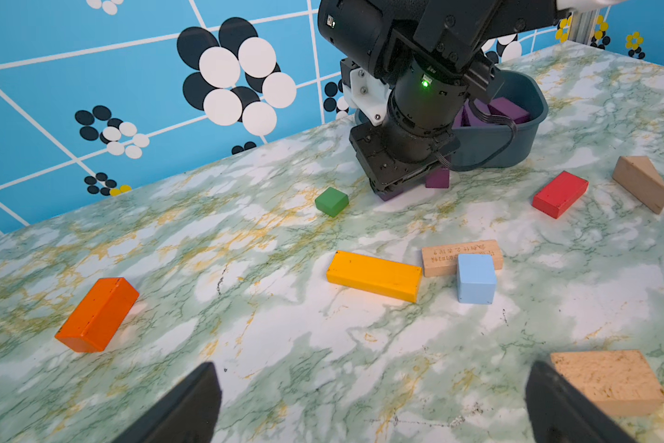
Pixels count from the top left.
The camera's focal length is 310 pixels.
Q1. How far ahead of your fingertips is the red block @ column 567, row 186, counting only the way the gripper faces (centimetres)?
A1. around 26.2 centimetres

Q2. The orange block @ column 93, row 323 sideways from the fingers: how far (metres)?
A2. left 0.253 metres

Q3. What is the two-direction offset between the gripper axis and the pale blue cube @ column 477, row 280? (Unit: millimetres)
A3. right 96 millimetres, then down 93 millimetres

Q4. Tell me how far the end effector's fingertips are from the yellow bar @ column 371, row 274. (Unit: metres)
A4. around 0.211 metres

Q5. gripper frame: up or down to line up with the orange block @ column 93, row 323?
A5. down

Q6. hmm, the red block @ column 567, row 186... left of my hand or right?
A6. right

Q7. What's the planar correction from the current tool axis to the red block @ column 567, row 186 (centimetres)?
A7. right 22.8 centimetres, then down 6.1 centimetres

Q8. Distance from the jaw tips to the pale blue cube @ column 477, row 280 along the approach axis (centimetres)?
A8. around 15.1 centimetres

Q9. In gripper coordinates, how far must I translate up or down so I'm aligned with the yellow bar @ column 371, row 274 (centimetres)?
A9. down 11.0 centimetres

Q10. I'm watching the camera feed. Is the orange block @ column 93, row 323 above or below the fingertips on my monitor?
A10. above

